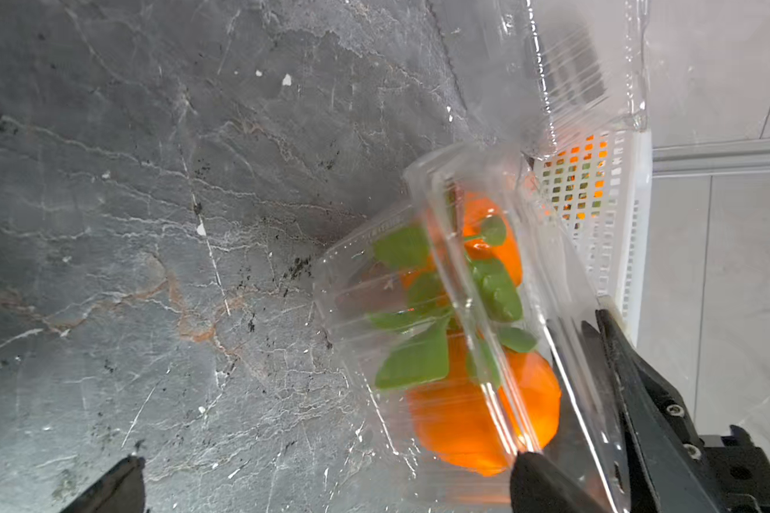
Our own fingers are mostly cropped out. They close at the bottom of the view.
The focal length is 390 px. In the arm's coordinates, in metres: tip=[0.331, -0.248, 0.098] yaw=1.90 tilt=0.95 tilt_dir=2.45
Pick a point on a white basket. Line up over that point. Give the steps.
White basket: at (596, 187)
Going straight down, the gripper lands at: (168, 403)
Offset right in the picture ≈ 0.414 m
Offset up in the picture ≈ 0.112 m
Picture right, in the arm's axes = (cos(yaw), sin(yaw)) = (cos(1.90), sin(1.90)) = (-0.323, 0.946)
Picture up, in the arm's axes = (-sin(yaw), cos(yaw)) = (-0.946, -0.323)
Move = offset right × picture right + offset up × picture up = 0.414 × (-0.323, 0.946) + 0.112 × (-0.946, -0.323) = (-0.240, 0.355) m
Target = tip + move = (0.331, -0.248) + (-0.240, 0.355) = (0.091, 0.107) m
Length of the move = √((-0.240)² + 0.355²) = 0.429 m
Lined up before the move (within 0.02 m)? 0.429 ≥ 0.02, so no
